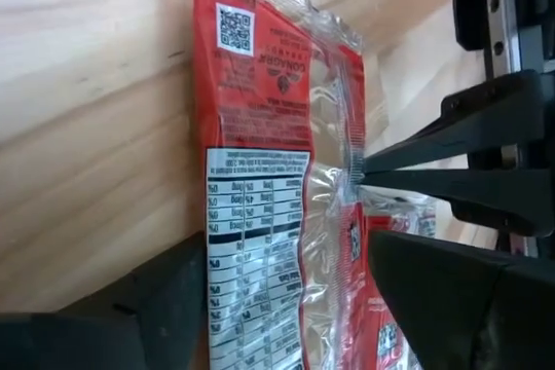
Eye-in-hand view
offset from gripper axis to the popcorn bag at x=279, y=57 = Left 3mm / up 58mm.
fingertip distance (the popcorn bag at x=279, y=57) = 60mm.
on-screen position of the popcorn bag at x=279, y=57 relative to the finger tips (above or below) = Above.
